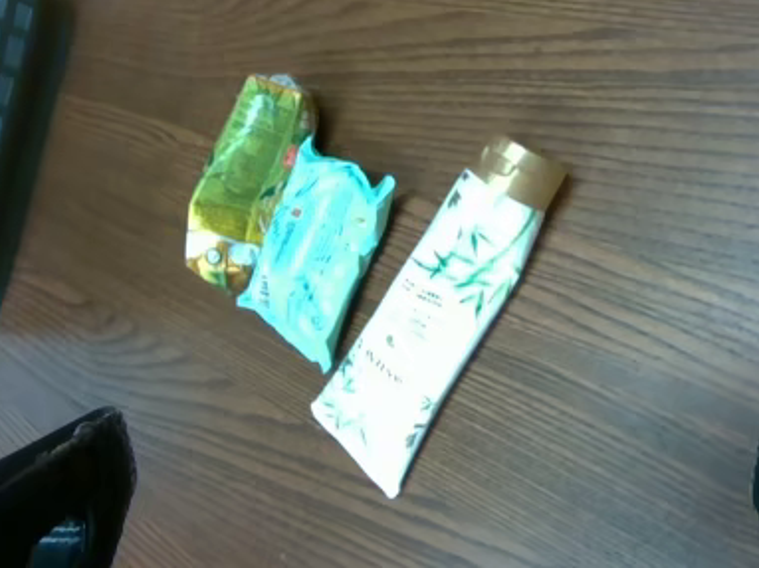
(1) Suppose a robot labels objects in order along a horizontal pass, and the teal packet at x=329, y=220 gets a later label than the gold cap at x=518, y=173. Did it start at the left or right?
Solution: Right.
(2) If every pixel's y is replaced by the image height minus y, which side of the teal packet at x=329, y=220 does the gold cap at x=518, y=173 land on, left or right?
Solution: Right.
